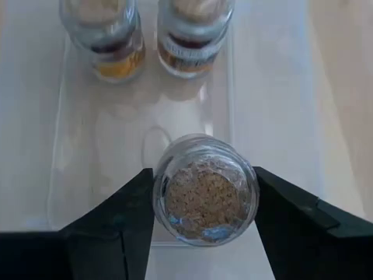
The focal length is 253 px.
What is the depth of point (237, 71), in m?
0.18
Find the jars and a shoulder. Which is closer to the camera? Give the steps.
Jars: at (102, 39), depth ≈ 12.2 cm
Shoulder: at (161, 195), depth ≈ 8.4 cm
Depths: 8.4 < 12.2
Answer: shoulder
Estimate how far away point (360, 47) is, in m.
0.19
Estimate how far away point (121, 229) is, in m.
0.06
